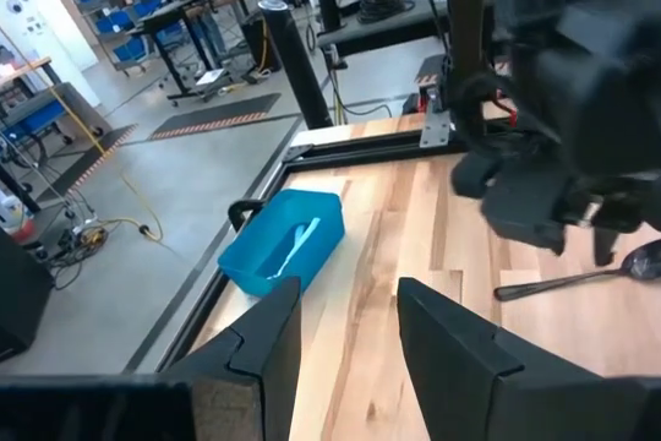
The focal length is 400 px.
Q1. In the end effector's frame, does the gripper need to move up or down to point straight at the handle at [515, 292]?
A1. down

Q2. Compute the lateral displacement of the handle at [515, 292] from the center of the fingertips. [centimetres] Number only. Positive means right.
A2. 22.4

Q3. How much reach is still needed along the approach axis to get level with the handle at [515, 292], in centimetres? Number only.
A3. 31.0

